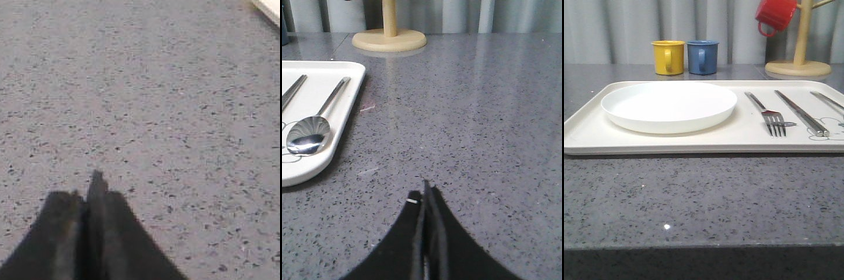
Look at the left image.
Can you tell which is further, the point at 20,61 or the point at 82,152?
the point at 20,61

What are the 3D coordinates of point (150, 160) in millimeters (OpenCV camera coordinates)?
(4, 9, 262)

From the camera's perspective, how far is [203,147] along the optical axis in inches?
10.61

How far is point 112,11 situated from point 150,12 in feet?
0.098

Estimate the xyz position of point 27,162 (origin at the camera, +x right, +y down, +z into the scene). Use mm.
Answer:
(-53, 11, 263)

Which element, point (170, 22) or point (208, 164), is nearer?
point (208, 164)

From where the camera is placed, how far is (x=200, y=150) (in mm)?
268

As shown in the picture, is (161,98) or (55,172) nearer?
(55,172)

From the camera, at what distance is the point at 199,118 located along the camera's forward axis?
11.51 inches

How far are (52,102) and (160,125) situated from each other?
6.6 centimetres

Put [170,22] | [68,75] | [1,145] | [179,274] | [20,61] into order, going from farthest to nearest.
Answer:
1. [170,22]
2. [20,61]
3. [68,75]
4. [1,145]
5. [179,274]

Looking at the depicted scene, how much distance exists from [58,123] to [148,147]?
0.053 meters

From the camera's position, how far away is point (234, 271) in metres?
0.204

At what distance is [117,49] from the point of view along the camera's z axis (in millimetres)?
375

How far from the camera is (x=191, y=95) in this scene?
315mm

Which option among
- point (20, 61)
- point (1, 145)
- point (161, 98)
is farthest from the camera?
point (20, 61)

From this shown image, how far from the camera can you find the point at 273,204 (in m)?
0.233

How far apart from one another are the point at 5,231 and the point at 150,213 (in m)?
0.058

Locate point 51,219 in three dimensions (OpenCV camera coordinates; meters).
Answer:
(-0.017, 0.015, 0.107)

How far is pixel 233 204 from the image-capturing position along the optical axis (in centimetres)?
23.4

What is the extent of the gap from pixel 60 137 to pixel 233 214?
97 millimetres

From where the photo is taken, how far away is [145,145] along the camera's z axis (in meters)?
0.273
